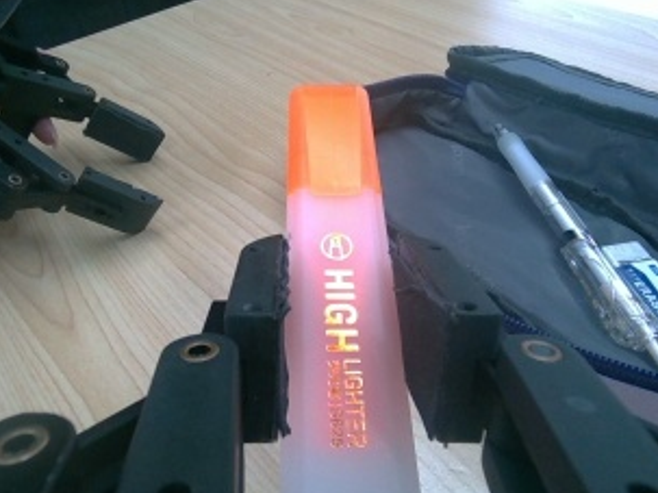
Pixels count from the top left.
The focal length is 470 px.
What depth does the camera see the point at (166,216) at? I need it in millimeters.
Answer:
Roughly 249 millimetres
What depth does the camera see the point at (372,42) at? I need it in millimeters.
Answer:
Roughly 394 millimetres
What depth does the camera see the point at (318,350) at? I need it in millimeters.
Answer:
Roughly 87 millimetres
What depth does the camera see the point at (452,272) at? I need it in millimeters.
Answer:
Roughly 86 millimetres
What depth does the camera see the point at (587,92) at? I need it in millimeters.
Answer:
Roughly 266 millimetres
